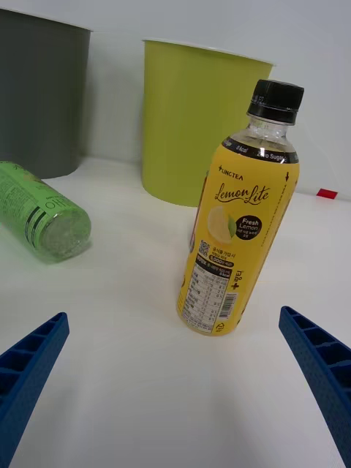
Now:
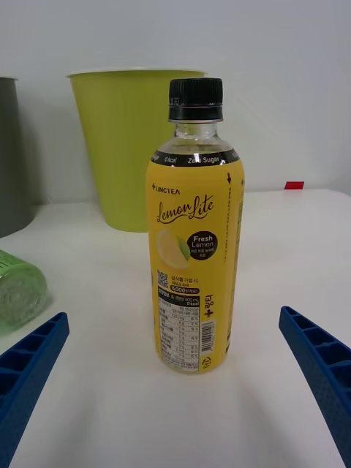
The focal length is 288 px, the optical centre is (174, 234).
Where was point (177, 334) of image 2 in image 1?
[202, 297]
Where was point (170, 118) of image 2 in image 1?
[249, 112]
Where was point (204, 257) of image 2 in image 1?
[246, 238]
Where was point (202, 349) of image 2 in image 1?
[219, 315]
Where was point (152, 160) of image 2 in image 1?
[223, 145]
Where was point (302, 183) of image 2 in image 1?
[335, 193]
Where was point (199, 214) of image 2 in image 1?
[254, 201]
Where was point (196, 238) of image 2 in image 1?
[245, 220]
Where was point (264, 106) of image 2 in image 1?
[320, 109]
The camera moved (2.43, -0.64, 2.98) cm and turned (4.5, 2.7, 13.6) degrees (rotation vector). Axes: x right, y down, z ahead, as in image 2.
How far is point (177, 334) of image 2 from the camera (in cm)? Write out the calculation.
Same point in image 1: (202, 297)
Lens distortion: small
Without the rotation = (202, 297) rotated by (-4.5, -2.7, -13.6) degrees = (206, 314)
Shift in x = 206 - 177 = 29 px
Pixels from centre = 206 - 174 = 32 px
Depth = (focal length * move right - pixels from centre * move ahead) / shift = (288 * 2.43 - 32 * 2.98) / 29 = (699.84 - 95.36) / 29 = 604.48 / 29 = 20.8 cm
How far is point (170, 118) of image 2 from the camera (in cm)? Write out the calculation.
Same point in image 1: (249, 112)
Lens distortion: small
Without the rotation = (249, 112) rotated by (-4.5, -2.7, -13.6) degrees = (206, 127)
Shift in x = 206 - 170 = 36 px
Pixels from centre = 206 - 174 = 32 px
Depth = (focal length * move right - pixels from centre * move ahead) / shift = (288 * 2.43 - 32 * 2.98) / 36 = (699.84 - 95.36) / 36 = 604.48 / 36 = 16.8 cm
